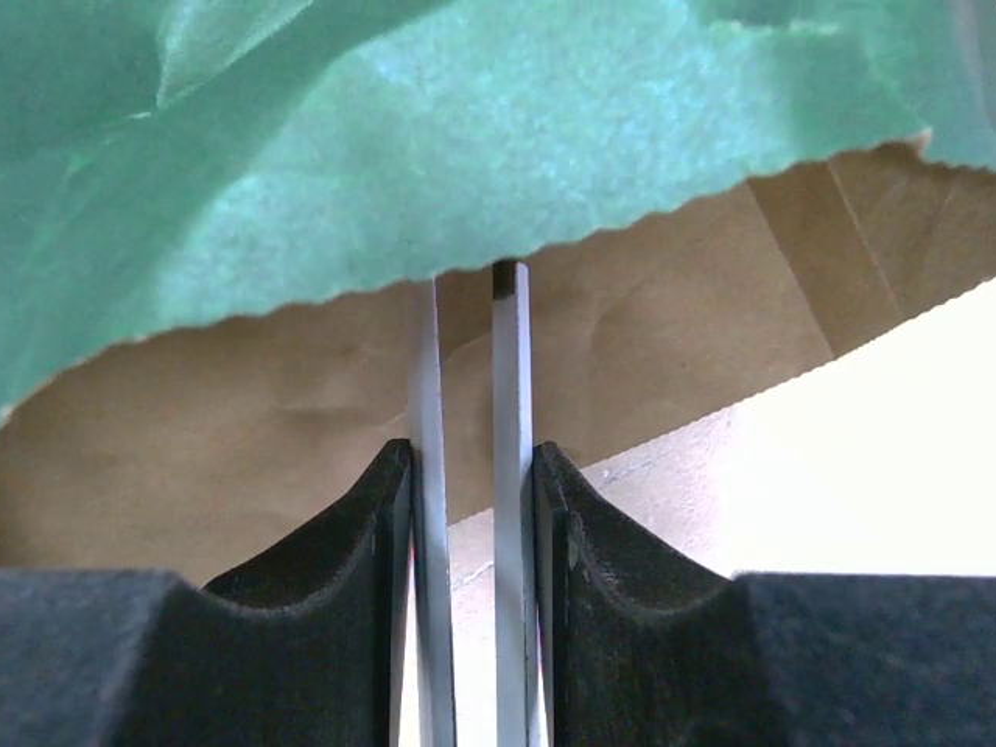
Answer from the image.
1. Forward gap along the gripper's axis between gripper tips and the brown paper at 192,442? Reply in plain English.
Ignoring sideways offset, the brown paper at 192,442 is ahead of the fingertips along the gripper's pointing direction by 1.1 inches.
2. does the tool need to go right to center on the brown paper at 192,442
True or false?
False.
